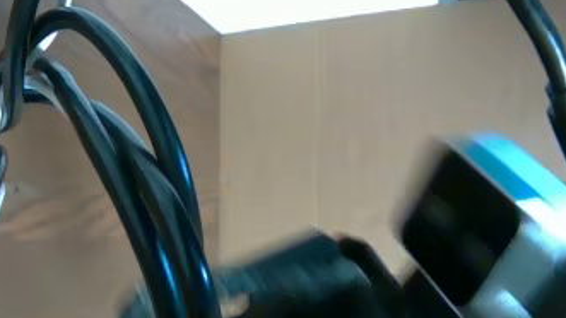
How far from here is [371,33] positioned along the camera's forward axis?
92.9 cm

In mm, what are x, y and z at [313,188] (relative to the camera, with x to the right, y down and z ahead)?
(46, 49, 923)

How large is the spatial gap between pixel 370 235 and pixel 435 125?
0.633 ft

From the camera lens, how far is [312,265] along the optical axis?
0.193 meters

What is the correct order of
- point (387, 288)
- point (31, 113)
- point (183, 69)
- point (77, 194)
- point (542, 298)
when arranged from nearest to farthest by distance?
point (542, 298)
point (387, 288)
point (31, 113)
point (77, 194)
point (183, 69)

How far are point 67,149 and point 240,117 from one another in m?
0.443

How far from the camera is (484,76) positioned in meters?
0.881

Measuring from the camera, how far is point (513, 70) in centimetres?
87.3

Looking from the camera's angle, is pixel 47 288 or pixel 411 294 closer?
pixel 411 294

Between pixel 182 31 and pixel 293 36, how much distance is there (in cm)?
20.9

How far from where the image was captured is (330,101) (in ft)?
3.060

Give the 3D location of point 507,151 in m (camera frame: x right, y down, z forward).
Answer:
(0.063, -0.002, 0.171)

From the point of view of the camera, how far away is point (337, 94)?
3.053ft

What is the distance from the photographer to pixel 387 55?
0.919 meters

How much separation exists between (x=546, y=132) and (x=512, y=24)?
0.165m

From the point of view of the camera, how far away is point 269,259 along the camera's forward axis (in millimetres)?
188

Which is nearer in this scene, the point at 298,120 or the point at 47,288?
the point at 47,288

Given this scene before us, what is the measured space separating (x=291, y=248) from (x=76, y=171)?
0.431 meters

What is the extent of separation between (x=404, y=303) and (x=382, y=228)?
0.705m

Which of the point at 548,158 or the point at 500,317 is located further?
the point at 548,158

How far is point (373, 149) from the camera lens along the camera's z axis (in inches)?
35.74

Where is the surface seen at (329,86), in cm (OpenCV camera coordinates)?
(7.1, -11.8, 93.6)

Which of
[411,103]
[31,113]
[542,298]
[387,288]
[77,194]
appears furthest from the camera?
[411,103]
